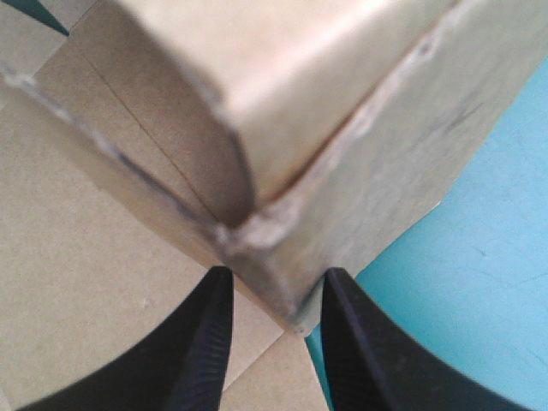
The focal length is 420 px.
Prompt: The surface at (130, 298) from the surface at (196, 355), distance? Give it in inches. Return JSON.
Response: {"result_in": 8.2}

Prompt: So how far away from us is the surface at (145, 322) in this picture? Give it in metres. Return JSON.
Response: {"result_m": 0.259}

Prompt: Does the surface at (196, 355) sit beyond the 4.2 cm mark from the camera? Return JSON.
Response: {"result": true}

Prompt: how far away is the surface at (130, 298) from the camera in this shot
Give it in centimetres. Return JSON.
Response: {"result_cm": 26.4}

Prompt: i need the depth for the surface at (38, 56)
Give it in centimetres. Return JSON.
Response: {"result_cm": 32.1}

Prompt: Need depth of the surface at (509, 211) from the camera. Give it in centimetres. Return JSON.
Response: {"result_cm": 21.9}

